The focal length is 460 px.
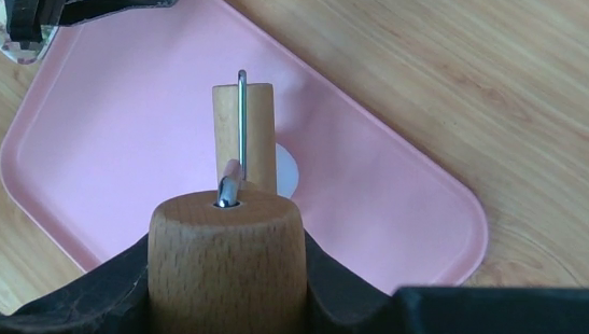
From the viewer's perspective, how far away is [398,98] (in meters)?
0.274

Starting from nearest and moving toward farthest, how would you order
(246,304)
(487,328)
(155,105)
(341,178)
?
1. (487,328)
2. (246,304)
3. (341,178)
4. (155,105)

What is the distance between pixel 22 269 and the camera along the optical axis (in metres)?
0.370

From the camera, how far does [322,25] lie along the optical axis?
0.916ft

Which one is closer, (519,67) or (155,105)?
(519,67)

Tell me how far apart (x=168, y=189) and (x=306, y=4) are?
0.154 metres

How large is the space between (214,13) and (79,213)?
18.5 centimetres

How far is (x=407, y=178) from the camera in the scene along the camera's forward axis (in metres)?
0.277

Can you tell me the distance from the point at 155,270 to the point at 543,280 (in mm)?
250

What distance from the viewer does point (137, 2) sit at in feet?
0.907

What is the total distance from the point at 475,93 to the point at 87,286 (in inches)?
9.28

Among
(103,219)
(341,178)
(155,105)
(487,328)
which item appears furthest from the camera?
(103,219)

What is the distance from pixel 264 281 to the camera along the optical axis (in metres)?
0.082

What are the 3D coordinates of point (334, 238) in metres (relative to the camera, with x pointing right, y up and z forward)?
(0.024, -0.045, 0.294)

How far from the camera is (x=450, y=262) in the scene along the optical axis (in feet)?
0.911

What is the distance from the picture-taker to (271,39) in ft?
0.904

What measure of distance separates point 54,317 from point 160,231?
22mm

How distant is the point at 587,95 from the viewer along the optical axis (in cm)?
25.0

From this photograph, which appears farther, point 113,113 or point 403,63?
point 113,113

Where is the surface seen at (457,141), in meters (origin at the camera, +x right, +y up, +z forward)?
(0.091, 0.014, 0.269)

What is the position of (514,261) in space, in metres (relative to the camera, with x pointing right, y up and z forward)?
(0.123, -0.053, 0.271)

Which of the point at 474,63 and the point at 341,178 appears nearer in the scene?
the point at 474,63

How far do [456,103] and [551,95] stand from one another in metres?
0.047
